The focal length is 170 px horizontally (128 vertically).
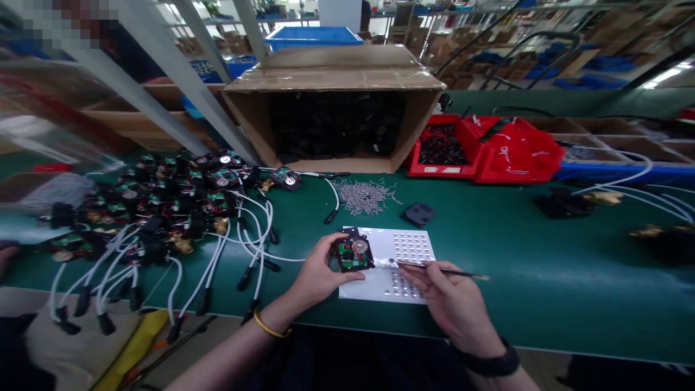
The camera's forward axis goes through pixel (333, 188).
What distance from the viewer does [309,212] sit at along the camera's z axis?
41.1cm

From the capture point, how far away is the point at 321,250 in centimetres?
26.1

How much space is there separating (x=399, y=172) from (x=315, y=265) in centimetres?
39.3

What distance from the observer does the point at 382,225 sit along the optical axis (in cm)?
38.2

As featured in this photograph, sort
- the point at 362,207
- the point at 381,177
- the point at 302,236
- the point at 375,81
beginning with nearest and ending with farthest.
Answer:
the point at 375,81, the point at 302,236, the point at 362,207, the point at 381,177

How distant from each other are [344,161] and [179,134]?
43.4cm

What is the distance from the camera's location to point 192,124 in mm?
434

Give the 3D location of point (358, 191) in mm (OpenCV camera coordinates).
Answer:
(64, 12, 439)

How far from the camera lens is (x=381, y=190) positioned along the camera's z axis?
1.473 ft

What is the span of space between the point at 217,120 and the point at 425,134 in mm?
519

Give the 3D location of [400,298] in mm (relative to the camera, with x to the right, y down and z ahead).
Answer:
(116, 252, 291)

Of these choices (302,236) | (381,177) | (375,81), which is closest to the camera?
(375,81)

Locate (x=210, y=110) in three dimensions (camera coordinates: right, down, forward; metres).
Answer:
(-0.241, -0.202, 0.327)

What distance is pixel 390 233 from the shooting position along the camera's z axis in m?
0.370

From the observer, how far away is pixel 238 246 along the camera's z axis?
14.28 inches

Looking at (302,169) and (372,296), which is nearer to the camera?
(372,296)

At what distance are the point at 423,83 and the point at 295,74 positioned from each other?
227 mm

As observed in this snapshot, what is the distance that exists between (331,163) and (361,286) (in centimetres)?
41.0

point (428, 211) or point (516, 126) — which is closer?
point (428, 211)

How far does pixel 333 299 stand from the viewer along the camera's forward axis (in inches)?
11.48

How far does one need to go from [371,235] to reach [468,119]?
1.708 ft

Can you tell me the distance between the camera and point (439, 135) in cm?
47.8

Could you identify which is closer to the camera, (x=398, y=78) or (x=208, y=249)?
(x=398, y=78)
